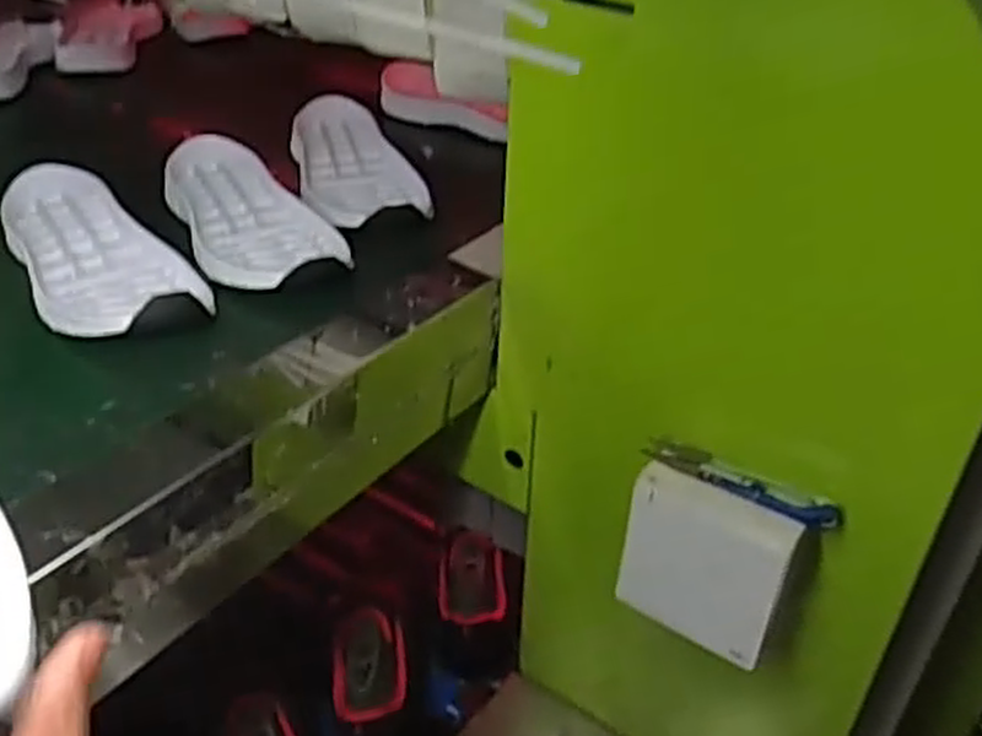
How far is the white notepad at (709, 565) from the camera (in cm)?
48.4
